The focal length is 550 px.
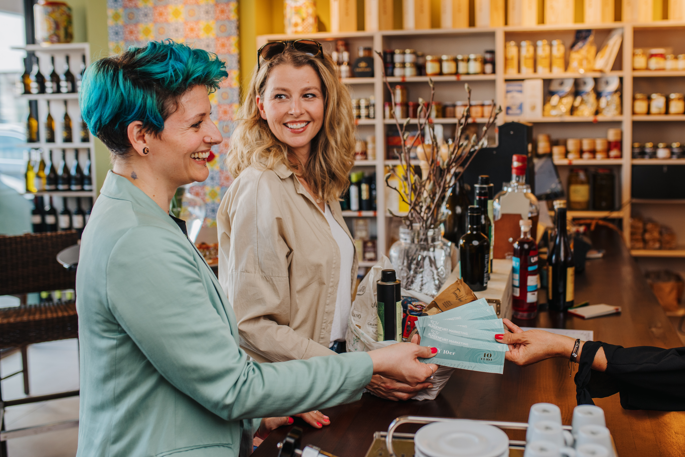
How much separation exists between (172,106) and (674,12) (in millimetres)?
4708

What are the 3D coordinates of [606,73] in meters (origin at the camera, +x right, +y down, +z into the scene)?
(2.11, -1.24, 4.42)

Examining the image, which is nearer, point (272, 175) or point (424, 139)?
point (272, 175)

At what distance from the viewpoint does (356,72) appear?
15.5ft

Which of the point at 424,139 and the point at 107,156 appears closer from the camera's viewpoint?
the point at 424,139

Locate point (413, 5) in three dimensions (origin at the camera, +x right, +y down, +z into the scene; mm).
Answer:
(599, -1872, 4631)

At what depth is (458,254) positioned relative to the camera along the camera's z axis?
5.78ft

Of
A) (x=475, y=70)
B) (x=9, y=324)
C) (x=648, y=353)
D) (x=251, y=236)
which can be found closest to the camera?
(x=648, y=353)

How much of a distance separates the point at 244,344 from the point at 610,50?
4.15 meters

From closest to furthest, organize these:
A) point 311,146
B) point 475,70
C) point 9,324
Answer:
1. point 311,146
2. point 9,324
3. point 475,70

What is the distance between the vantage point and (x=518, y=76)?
450 cm

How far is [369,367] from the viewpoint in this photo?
3.37ft

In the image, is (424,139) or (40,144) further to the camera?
(40,144)

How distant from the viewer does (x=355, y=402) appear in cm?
122

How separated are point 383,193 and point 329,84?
3.10 metres

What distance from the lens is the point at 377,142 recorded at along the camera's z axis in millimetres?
4783

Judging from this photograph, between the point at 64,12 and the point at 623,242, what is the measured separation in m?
4.89

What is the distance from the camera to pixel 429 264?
5.44 feet

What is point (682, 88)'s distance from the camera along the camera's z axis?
15.2 feet

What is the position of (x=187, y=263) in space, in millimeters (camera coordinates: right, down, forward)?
(-254, 57, 908)

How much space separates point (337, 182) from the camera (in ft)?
5.91

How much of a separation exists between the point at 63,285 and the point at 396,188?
2156 mm

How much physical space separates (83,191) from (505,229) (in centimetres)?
414
